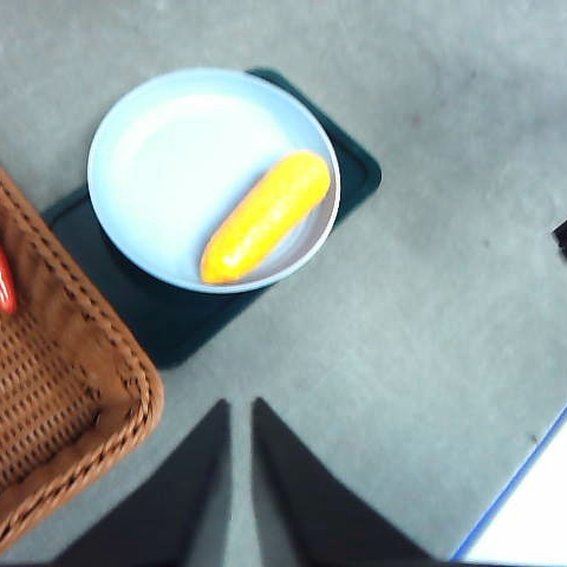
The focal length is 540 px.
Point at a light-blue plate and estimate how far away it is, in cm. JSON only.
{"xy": [181, 148], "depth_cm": 47.2}
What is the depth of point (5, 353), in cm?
37.9
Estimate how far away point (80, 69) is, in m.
0.496
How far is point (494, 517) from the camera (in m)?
0.386
